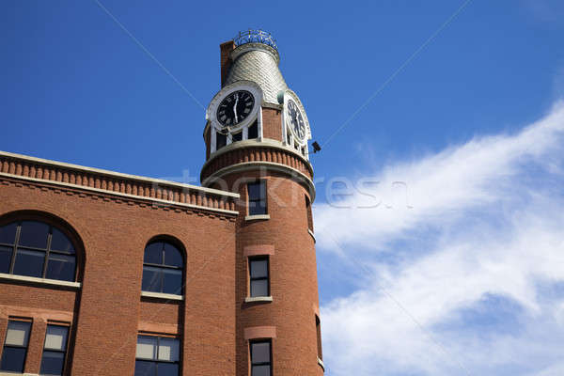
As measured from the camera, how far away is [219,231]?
3058cm

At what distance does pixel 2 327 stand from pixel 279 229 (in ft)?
44.1

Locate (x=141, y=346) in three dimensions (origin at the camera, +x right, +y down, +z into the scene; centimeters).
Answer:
(-618, 697, 2616)

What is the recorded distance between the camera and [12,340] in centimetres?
2414

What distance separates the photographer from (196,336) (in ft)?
89.0

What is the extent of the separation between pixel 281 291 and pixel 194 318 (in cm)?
435

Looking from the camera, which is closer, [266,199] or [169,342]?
[169,342]

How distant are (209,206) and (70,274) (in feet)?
25.7

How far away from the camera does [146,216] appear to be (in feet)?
95.6

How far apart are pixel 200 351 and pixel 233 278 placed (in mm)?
4080

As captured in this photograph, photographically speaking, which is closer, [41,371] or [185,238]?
[41,371]

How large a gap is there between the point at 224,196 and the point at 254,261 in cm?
399

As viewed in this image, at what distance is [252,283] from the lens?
2948cm

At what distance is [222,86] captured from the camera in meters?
40.4

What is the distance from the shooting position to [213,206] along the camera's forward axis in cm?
3125

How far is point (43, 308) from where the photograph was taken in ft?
82.5

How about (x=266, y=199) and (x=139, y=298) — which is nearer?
(x=139, y=298)

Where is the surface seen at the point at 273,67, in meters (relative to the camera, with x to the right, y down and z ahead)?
(-0.59, -7.94, 39.09)

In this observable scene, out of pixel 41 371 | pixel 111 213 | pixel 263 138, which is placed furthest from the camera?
pixel 263 138

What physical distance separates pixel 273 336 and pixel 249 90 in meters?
15.2

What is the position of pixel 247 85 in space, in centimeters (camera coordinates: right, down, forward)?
(-207, -621, 3591)

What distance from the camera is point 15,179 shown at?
27016mm

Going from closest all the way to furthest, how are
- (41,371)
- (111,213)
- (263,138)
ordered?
(41,371), (111,213), (263,138)
